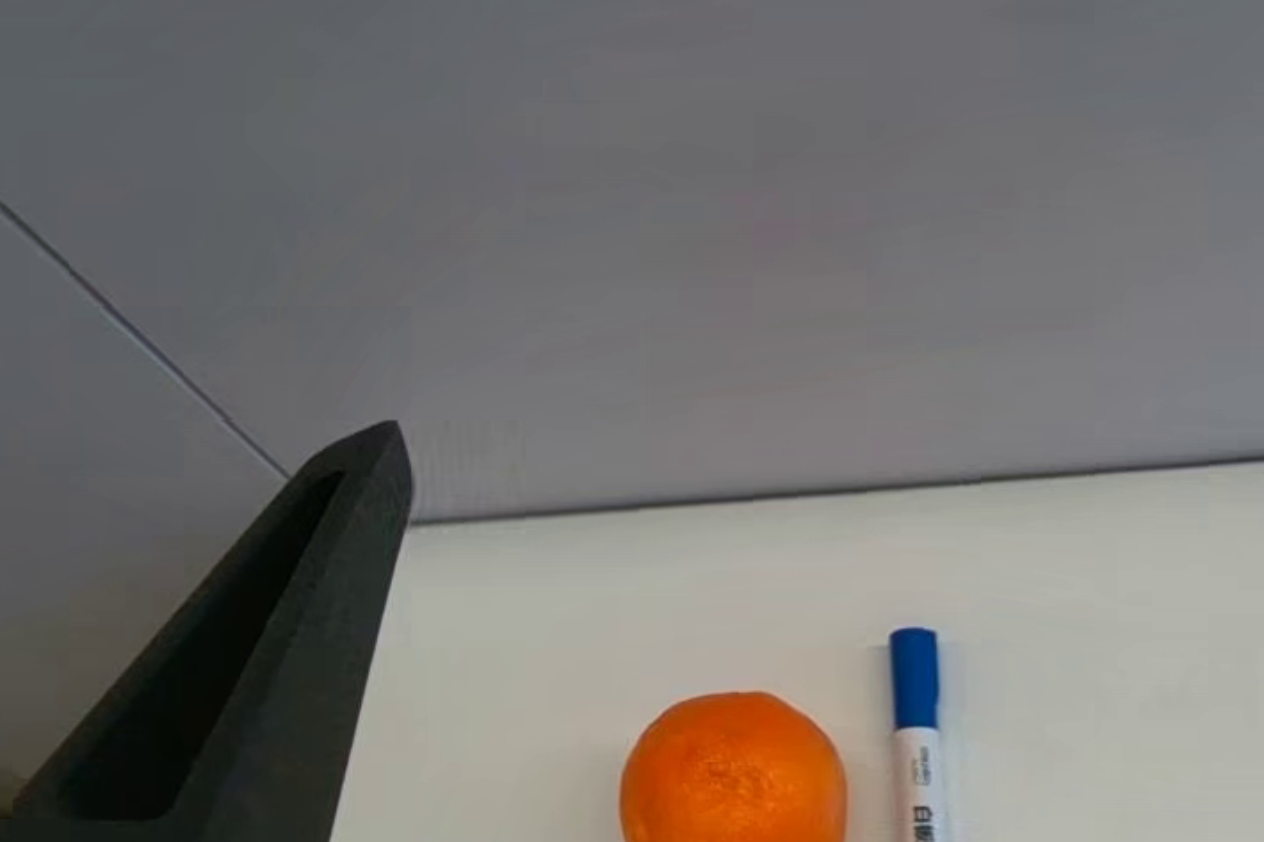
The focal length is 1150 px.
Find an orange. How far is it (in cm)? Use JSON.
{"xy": [732, 782], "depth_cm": 35.5}
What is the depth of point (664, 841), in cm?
35.8
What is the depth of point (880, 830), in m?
0.412
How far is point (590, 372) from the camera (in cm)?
40.5
